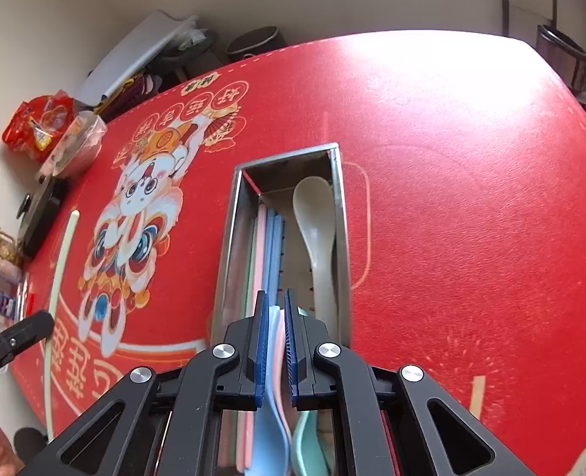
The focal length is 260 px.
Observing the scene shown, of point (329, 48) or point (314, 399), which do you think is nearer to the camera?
point (314, 399)

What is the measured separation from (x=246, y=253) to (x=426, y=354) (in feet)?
0.54

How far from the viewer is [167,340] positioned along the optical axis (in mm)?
226

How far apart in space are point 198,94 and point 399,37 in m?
0.39

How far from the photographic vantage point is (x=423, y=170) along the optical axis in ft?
0.72

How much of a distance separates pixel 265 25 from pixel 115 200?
1.04 meters

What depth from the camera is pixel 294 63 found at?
376 millimetres

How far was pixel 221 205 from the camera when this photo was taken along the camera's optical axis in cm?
28.0

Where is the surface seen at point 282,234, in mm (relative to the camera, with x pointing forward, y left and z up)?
(235, 9, 3)

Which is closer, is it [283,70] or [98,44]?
[283,70]

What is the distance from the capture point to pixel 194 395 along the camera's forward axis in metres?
0.06

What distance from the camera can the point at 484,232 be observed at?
0.18 meters

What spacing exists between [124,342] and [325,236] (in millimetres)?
252

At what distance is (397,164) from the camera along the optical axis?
231 millimetres

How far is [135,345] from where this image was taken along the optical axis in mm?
236

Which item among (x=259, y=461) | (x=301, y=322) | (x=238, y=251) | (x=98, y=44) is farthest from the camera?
(x=98, y=44)

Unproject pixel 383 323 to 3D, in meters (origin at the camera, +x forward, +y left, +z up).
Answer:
(0.178, -0.067, -0.062)
